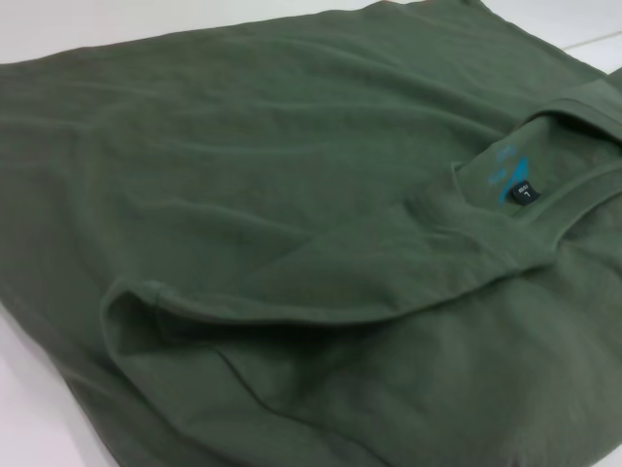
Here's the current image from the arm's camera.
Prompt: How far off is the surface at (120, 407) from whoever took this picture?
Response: From where the picture was taken, the surface at (120, 407) is about 23.4 centimetres away.

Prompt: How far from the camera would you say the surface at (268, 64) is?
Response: The image puts the surface at (268, 64) at a depth of 46.7 centimetres.

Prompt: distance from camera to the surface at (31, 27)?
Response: Relative to the camera, the surface at (31, 27) sits at a depth of 48.1 centimetres.

